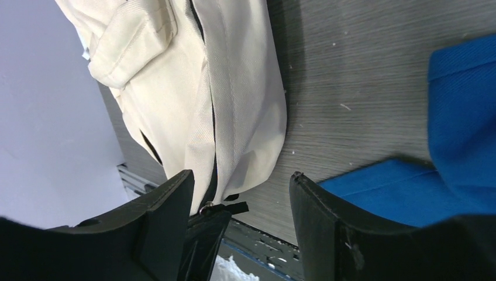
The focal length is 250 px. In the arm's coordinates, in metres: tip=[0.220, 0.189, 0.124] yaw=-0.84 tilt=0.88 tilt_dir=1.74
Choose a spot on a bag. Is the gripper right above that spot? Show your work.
Bag: at (176, 88)
Where the gripper would land: (333, 124)
Error right in the picture ~ -0.120 m
Error up in the picture ~ 0.025 m
Picture right, in the arm's axes = (cos(yaw), sin(yaw)) = (cos(-0.84), sin(-0.84)) = (0.667, -0.745)
Picture up, in the arm's axes = (-sin(yaw), cos(yaw)) = (0.745, 0.667)
Move = error right * picture right + error up * picture up = -0.120 * (0.667, -0.745) + 0.025 * (0.745, 0.667) = (-0.061, 0.106) m
Goal = tip + move = (0.220, 0.189) + (-0.061, 0.106) = (0.159, 0.295) m
Length of the move = sqrt((-0.061)**2 + 0.106**2) = 0.122 m
Lined up (within 0.02 m)? 0.122 >= 0.02, so no
